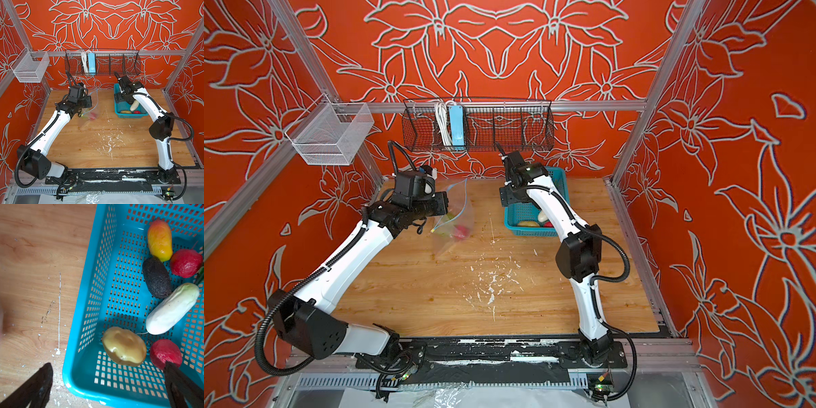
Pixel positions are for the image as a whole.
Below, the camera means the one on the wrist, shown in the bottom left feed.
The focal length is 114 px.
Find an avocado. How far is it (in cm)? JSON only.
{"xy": [157, 278], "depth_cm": 23.1}
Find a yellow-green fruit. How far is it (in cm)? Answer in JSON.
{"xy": [124, 346], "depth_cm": 21.5}
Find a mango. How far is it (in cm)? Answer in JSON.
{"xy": [159, 241], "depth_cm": 23.4}
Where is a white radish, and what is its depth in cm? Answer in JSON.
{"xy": [172, 308], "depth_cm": 22.9}
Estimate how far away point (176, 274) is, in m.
0.25
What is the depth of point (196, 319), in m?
0.24
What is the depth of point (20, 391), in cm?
6.5
